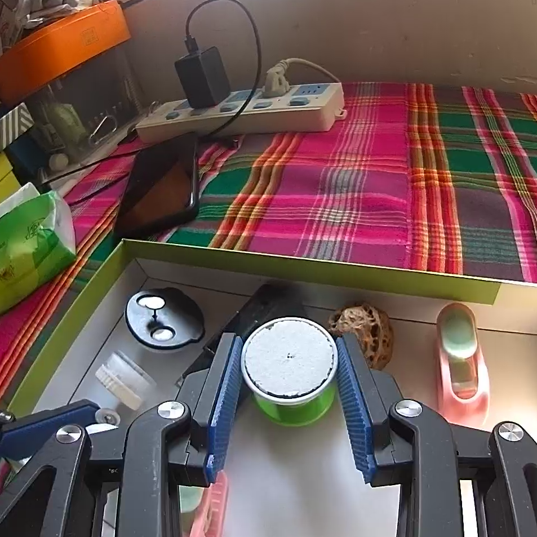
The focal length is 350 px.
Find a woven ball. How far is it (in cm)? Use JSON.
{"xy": [364, 319], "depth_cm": 13.3}
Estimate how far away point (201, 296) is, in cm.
19.5
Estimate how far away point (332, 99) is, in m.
0.314
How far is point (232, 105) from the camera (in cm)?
34.4
